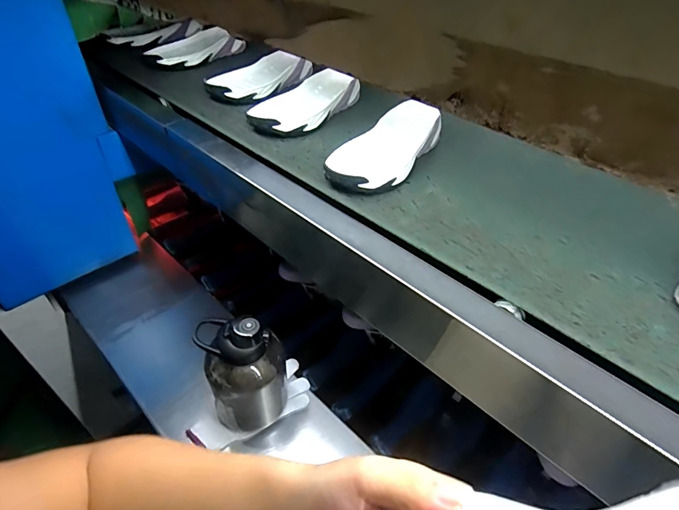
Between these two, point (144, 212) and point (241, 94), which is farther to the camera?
point (144, 212)

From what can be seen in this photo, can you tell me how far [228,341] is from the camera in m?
0.536

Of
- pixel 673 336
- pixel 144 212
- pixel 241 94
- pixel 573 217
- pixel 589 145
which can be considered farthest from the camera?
pixel 144 212

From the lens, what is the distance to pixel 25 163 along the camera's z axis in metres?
0.662

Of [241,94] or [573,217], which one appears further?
[241,94]

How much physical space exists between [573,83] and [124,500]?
32.2 centimetres

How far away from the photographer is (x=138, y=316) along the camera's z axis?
2.368ft

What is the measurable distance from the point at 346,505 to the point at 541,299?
0.258 metres

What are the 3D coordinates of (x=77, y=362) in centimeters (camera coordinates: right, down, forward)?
(-50.7, 20.8, 77.5)

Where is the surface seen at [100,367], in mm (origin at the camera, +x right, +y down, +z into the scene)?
(-471, 222, 791)

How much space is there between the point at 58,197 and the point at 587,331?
0.849m

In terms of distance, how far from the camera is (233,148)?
50.5cm

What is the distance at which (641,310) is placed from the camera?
360 mm

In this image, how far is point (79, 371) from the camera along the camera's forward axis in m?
0.783

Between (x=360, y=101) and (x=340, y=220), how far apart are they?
0.282 m

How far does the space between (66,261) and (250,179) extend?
2.022 feet

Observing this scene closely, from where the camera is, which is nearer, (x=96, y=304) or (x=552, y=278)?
(x=552, y=278)

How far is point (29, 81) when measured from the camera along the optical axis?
0.515 metres

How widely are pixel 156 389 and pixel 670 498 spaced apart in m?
0.740

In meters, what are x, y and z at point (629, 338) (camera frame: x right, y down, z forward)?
(0.245, 0.070, 0.338)

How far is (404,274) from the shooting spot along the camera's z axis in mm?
388

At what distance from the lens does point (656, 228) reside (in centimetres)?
43.6

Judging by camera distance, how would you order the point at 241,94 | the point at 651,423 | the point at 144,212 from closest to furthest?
the point at 651,423 → the point at 241,94 → the point at 144,212
